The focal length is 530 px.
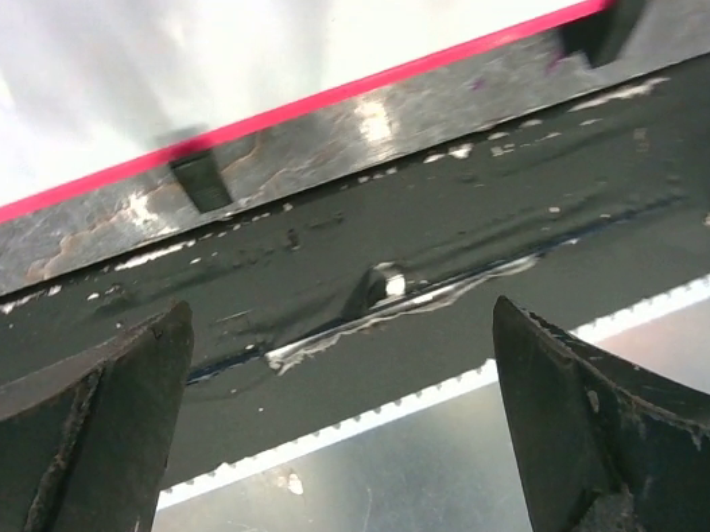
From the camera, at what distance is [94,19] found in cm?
12.3

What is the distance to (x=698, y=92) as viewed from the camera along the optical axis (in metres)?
0.230

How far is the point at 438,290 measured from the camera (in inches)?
9.50

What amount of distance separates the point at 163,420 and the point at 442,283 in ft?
0.481

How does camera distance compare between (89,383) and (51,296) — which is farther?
(51,296)

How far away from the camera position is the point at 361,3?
144 millimetres

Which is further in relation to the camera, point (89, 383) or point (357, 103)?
point (357, 103)

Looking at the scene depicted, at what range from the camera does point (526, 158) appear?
22.5 cm

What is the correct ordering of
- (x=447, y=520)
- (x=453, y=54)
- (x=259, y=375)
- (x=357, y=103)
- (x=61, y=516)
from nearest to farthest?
(x=61, y=516)
(x=453, y=54)
(x=357, y=103)
(x=259, y=375)
(x=447, y=520)

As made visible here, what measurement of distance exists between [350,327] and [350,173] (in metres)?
0.070

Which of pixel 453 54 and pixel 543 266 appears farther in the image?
pixel 543 266

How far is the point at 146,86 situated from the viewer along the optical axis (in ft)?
0.472

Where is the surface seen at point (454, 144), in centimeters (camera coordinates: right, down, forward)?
(4.1, -5.0, 21.5)

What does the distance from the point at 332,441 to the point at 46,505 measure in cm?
20.0

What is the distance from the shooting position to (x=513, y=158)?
8.81 inches

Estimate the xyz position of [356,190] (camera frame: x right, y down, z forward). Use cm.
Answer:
(0.0, -3.1, 21.4)

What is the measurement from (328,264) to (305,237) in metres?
0.016

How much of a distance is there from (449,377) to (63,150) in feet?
0.643

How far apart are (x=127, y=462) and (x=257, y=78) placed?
0.108 meters

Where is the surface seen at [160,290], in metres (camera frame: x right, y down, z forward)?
(-0.078, 0.010, 0.212)

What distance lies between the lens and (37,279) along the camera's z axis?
0.655 ft

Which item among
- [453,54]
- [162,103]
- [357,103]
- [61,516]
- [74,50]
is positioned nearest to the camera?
[61,516]

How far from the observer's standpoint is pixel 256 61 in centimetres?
14.9
